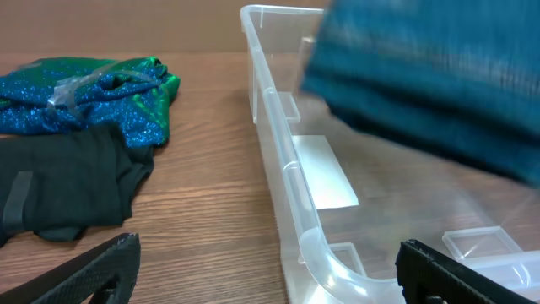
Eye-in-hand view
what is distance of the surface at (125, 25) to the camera It's 51.4 cm away.
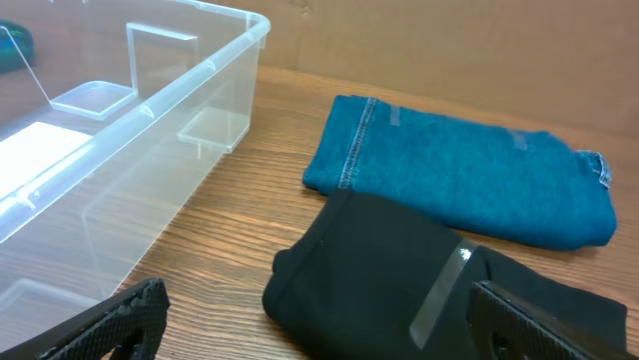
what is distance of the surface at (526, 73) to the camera It's 56.3 cm away.
